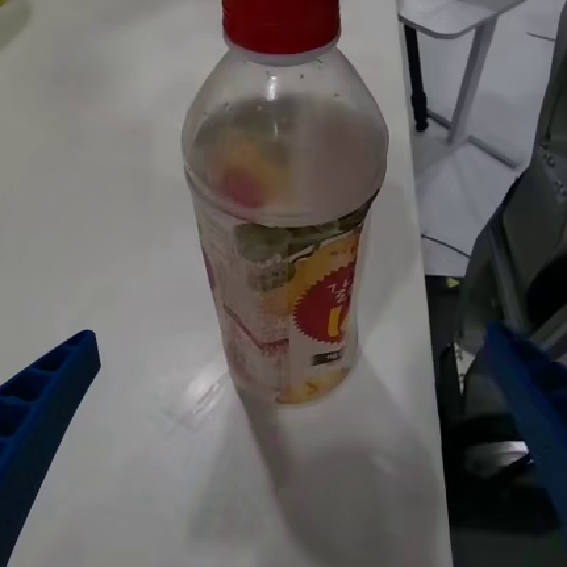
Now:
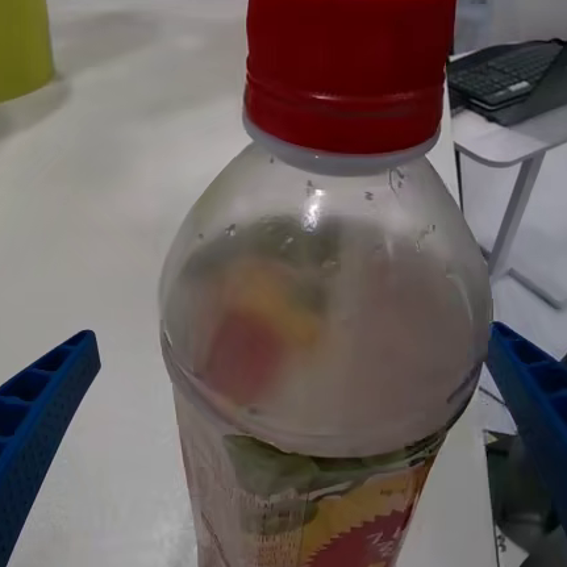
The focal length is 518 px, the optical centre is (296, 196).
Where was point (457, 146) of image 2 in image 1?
[408, 23]
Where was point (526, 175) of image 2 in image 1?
[480, 43]
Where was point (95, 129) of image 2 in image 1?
[65, 42]
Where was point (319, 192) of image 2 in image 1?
[273, 77]
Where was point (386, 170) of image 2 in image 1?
[310, 60]
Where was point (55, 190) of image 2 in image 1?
[45, 103]
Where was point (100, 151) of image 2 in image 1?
[76, 63]
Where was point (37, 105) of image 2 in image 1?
[3, 24]
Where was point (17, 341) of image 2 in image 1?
[49, 229]
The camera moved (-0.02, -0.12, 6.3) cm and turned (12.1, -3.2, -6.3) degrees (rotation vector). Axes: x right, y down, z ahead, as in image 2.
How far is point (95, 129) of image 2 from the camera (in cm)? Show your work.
In image 1: (65, 42)
Lens distortion: small
Without the rotation = (65, 42) rotated by (-12.1, 3.2, 6.3) degrees = (119, 136)
Shift in x = 119 - 95 = 24 px
Pixels from centre = 119 - 296 = -177 px
Depth = (focal length * move right - pixels from centre * move ahead) / shift = (518 * (-0.02) - (-177) * 6.3) / 24 = (-10.36 - (-1115.1)) / 24 = 1104.74 / 24 = 46.0 cm
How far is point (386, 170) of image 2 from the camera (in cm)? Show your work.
In image 1: (310, 60)
Lens distortion: small
Without the rotation = (310, 60) rotated by (-12.1, 3.2, 6.3) degrees = (347, 176)
Shift in x = 347 - 386 = -39 px
Pixels from centre = 347 - 296 = 51 px
Depth = (focal length * move right - pixels from centre * move ahead) / shift = (518 * (-0.02) - 51 * 6.3) / (-39) = (-10.36 - 321.3) / (-39) = -331.66 / (-39) = 8.5 cm
